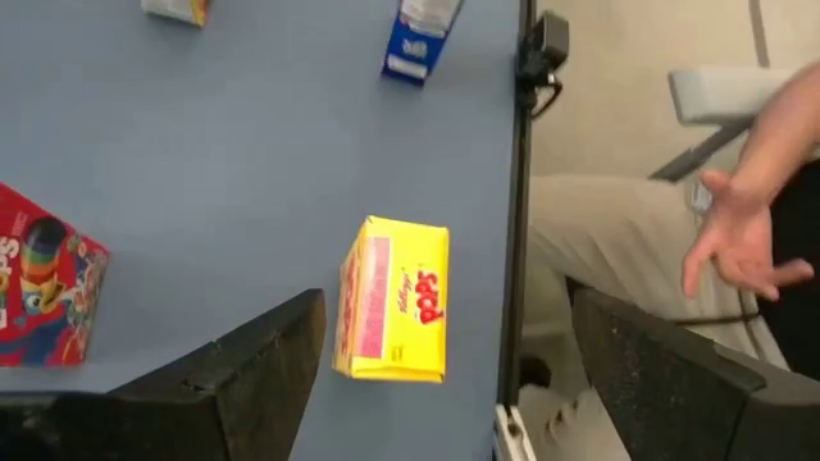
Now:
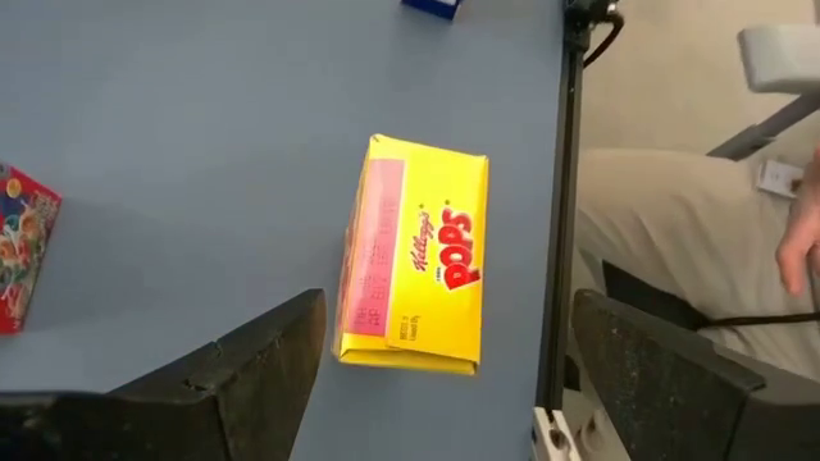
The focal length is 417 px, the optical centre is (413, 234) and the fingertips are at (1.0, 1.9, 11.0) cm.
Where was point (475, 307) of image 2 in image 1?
[441, 336]
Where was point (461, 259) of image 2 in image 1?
[431, 303]
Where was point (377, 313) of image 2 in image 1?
[376, 344]
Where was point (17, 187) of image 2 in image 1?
[84, 249]
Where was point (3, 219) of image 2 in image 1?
[76, 274]
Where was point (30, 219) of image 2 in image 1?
[91, 272]
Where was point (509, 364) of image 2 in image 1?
[474, 370]
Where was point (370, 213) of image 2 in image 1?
[368, 276]
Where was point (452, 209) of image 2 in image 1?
[424, 270]
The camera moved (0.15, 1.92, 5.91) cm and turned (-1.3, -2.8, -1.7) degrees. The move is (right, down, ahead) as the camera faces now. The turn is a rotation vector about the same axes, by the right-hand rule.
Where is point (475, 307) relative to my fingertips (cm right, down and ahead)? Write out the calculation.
Same point in image 1: (441, 336)
Lens distortion: small
Without the rotation = (441, 336) rotated by (1.3, 2.8, 1.7) degrees = (458, 328)
Disparity in y = 328 - 307 = 21 px
Pixels from centre = 328 - 234 = 94 px
Depth = (focal length * move down - pixels from centre * move ahead) / disparity = (417 * 1.92 - 94 * 5.91) / 21 = (800.64 - 555.54) / 21 = 245.1 / 21 = 11.7 cm
Right of the camera = (x - centre x) * depth / focal length = (475 - 413) * 11.7 / 417 = 1.7 cm
Down from the camera = (y - centre y) * depth / focal length = (307 - 234) * 11.7 / 417 = 2.0 cm
Offset = (right, down, depth) - fingertips = (1.7, 2.0, 11.7) - (1.0, 1.9, 11.0) = (0.7, 0.1, 0.7) cm
If I closed now, would that point be between the fingertips? maybe
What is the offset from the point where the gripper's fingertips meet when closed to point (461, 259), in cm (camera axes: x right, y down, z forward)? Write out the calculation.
Same point in image 1: (431, 303)
Lens distortion: small
Without the rotation = (431, 303) rotated by (1.3, 2.8, 1.7) degrees = (449, 294)
Disparity in y = 294 - 259 = 35 px
Pixels from centre = 294 - 234 = 60 px
Depth = (focal length * move down - pixels from centre * move ahead) / disparity = (417 * 1.92 - 60 * 5.91) / 35 = (800.64 - 354.6) / 35 = 446.04 / 35 = 12.7 cm
Right of the camera = (x - centre x) * depth / focal length = (461 - 413) * 12.7 / 417 = 1.5 cm
Down from the camera = (y - centre y) * depth / focal length = (259 - 234) * 12.7 / 417 = 0.8 cm
Offset = (right, down, depth) - fingertips = (1.5, 0.8, 12.7) - (1.0, 1.9, 11.0) = (0.5, -1.1, 1.7) cm
If I closed now, would that point be between the fingertips? no
